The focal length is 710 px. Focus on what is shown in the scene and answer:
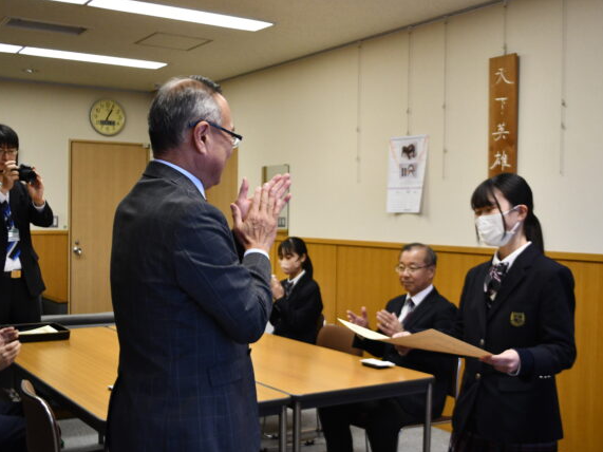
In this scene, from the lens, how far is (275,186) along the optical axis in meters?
1.71

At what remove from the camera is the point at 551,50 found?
4.49 meters

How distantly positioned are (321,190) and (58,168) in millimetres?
3612

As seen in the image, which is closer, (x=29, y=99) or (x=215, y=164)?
(x=215, y=164)

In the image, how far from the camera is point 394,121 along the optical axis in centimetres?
568

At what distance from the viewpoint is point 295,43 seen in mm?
6126

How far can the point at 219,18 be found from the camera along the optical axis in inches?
210

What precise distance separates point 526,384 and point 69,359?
2.12 meters

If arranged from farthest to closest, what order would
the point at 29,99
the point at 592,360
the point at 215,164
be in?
the point at 29,99 → the point at 592,360 → the point at 215,164

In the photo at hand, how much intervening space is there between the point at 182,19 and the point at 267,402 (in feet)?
11.7

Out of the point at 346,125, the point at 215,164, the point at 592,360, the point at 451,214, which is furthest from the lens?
the point at 346,125

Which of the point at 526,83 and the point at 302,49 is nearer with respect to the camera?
the point at 526,83

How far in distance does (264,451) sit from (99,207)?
16.5 ft

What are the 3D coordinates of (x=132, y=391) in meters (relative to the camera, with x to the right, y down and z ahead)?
(-0.38, 0.37, 1.59)

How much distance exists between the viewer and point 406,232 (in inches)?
218

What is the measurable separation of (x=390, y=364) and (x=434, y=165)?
2402 mm

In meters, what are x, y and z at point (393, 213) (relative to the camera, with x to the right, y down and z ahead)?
(0.73, -0.10, 5.67)

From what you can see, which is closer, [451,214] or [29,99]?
[451,214]

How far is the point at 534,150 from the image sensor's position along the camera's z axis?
181 inches

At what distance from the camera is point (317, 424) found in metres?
4.76

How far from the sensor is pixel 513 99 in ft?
15.3

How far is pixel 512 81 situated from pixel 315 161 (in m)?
2.30

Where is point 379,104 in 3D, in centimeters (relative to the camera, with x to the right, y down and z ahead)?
(64, -99, 583)
